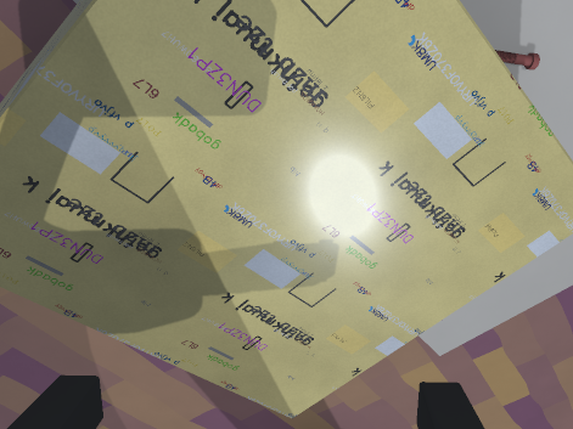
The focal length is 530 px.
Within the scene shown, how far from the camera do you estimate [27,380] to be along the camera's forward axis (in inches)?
14.29

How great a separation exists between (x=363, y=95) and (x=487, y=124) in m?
0.045

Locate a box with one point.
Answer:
(262,163)

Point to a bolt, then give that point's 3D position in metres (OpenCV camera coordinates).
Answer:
[520, 58], at (0.111, -0.074, 0.250)

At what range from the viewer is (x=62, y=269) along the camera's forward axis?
19.6 cm

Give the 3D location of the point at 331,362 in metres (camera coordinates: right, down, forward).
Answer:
(0.021, 0.070, 0.247)

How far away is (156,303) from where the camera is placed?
21.1 centimetres

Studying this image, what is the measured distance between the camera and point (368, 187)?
0.617ft

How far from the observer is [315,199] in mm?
189

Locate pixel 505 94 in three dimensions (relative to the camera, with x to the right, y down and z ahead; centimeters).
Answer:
(7.1, -3.9, 17.1)

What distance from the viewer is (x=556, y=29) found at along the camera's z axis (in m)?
0.249

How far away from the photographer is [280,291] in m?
0.215

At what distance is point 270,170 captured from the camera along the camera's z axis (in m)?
0.180
